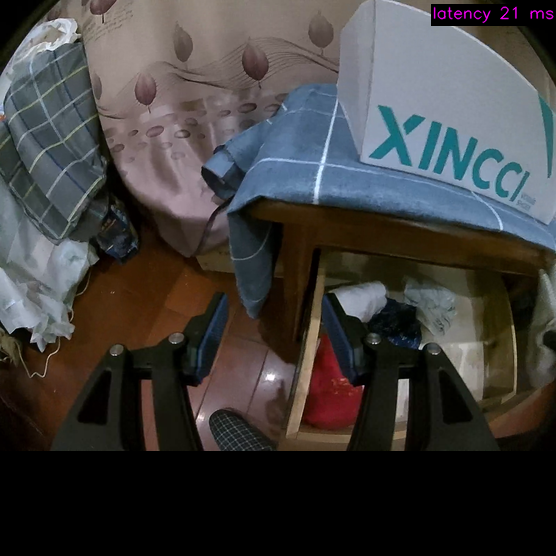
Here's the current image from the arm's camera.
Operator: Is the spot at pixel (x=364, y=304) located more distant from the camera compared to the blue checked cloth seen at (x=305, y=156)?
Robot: Yes.
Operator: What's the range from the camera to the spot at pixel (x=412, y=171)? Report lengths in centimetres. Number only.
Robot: 12.5
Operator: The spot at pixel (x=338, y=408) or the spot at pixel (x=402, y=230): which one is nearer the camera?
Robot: spot at pixel (x=402, y=230)
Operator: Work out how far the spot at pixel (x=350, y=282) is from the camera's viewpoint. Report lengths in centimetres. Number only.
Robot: 32.3
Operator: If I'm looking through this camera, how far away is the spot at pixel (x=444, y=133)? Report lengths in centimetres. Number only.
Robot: 9.5
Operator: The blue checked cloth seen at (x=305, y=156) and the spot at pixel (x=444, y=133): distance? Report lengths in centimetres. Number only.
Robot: 10.2
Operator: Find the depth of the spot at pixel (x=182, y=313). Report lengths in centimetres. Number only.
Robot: 58.3
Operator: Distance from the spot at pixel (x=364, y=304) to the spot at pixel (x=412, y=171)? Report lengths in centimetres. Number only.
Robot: 18.0
